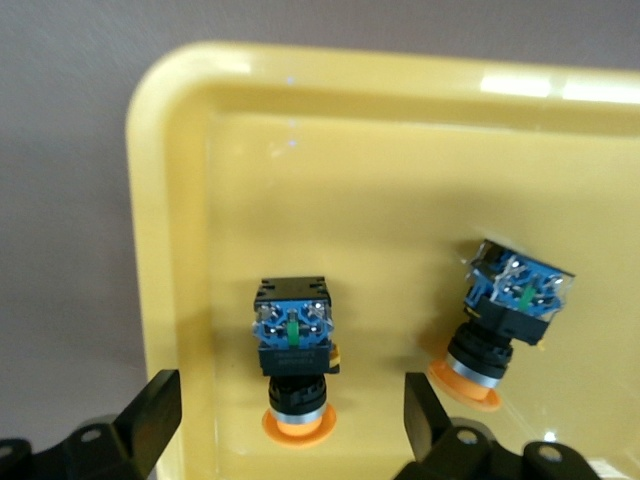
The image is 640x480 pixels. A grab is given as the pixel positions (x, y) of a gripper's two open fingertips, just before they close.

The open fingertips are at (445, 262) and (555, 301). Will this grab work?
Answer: Yes

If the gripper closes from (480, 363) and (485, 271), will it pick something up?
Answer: No

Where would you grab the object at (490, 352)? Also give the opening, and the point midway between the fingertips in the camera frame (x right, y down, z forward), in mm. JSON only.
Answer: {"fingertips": [[406, 321], [528, 354]], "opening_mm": 73, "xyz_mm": [79, 52, 207]}

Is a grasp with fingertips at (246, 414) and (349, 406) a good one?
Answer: Yes

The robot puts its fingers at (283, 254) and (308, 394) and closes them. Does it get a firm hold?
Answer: No

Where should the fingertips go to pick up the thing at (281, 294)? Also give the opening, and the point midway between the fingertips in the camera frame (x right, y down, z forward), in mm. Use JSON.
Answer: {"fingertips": [[246, 355], [357, 350]], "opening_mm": 59, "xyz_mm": [-11, 59, 204]}

